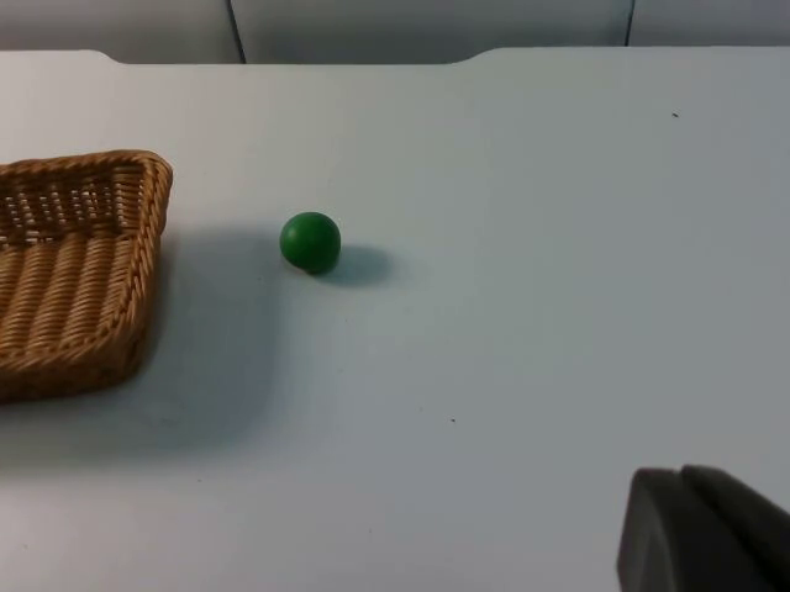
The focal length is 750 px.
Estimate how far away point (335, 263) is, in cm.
56.1
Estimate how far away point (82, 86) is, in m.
0.76
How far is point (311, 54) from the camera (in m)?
0.82
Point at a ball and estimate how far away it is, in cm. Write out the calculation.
Pixel: (309, 241)
Edges: (279, 244), (341, 244)
Size in pixels = 341 − 279 = 62 px
Physical size ≈ 4.4 cm
Distance from the camera = focal length × physical size ÷ size in pixels = 750 × 4.4 ÷ 62 = 53.2 cm
